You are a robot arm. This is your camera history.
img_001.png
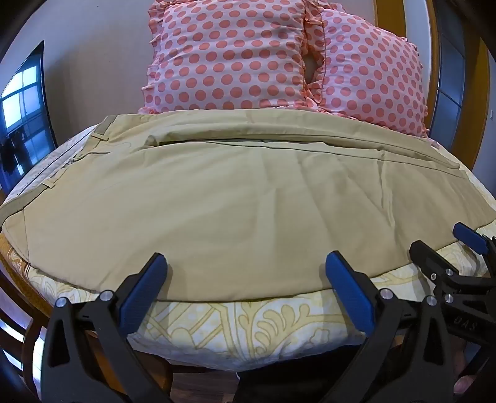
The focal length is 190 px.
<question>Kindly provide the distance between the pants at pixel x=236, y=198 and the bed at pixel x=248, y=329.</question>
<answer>Going straight from the pants at pixel x=236, y=198 to the bed at pixel x=248, y=329 covers 0.105 m.</answer>
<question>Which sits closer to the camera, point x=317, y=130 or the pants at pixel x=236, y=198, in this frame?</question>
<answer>Of the pants at pixel x=236, y=198 and point x=317, y=130, the one nearer the lens is the pants at pixel x=236, y=198.</answer>
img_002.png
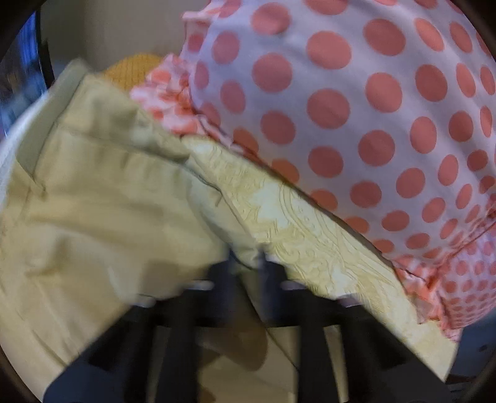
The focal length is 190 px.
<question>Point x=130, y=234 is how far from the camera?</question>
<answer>In this image, the depth of point x=130, y=234 is roughly 0.104 m.</answer>
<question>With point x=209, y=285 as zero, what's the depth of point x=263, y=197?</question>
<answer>Point x=263, y=197 is farther from the camera than point x=209, y=285 by 0.071 m.</answer>
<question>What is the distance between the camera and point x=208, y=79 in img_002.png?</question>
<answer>From where the picture was taken, point x=208, y=79 in img_002.png is about 0.140 m away.</answer>
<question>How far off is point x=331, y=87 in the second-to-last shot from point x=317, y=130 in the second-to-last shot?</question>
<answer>The distance separating point x=317, y=130 in the second-to-last shot and point x=331, y=87 in the second-to-last shot is roughly 0.277 m.</answer>
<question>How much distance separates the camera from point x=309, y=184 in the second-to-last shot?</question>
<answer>The scene depth at point x=309, y=184 in the second-to-last shot is 0.179 m.</answer>
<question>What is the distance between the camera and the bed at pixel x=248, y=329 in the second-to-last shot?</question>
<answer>The depth of the bed at pixel x=248, y=329 in the second-to-last shot is 0.082 m.</answer>
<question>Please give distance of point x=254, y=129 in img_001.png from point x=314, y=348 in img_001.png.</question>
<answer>A straight line from point x=254, y=129 in img_001.png to point x=314, y=348 in img_001.png would be 0.259 m long.</answer>
